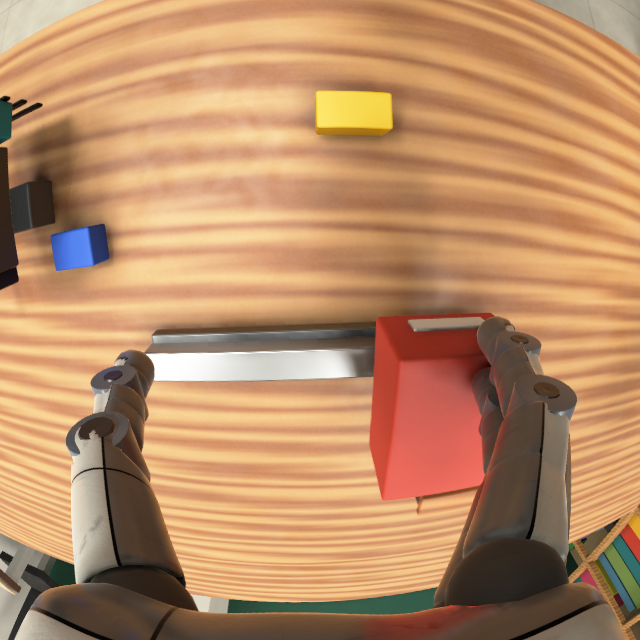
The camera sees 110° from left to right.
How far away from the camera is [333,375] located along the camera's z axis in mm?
221

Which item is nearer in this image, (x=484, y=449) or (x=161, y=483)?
(x=484, y=449)

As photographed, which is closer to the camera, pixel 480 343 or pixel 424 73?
pixel 480 343

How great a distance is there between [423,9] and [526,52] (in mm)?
89

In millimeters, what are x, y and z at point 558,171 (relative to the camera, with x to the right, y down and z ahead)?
(191, -119, 200)

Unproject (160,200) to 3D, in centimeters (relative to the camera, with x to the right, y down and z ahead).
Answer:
(-11.0, -8.3, 20.2)

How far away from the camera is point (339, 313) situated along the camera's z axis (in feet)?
0.779

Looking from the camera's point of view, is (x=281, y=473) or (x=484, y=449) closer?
(x=484, y=449)

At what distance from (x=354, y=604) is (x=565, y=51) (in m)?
2.682

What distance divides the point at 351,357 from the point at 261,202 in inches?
4.65

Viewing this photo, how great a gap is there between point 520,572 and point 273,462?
287mm

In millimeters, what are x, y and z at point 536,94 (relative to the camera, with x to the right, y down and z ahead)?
(168, -175, 177)

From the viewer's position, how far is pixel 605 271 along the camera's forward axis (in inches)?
9.10

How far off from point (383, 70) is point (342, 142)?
2.41 inches

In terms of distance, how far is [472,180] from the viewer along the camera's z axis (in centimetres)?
20.4

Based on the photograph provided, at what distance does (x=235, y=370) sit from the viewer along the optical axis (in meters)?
0.218

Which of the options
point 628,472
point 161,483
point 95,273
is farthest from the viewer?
point 628,472

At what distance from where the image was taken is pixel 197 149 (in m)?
0.191

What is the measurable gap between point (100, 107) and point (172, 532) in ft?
1.515

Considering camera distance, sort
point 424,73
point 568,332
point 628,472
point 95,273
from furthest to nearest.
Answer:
point 628,472 > point 568,332 > point 95,273 > point 424,73

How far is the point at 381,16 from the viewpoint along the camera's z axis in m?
0.159

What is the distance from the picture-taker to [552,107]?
0.591 ft

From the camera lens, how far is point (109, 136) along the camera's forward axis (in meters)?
0.181
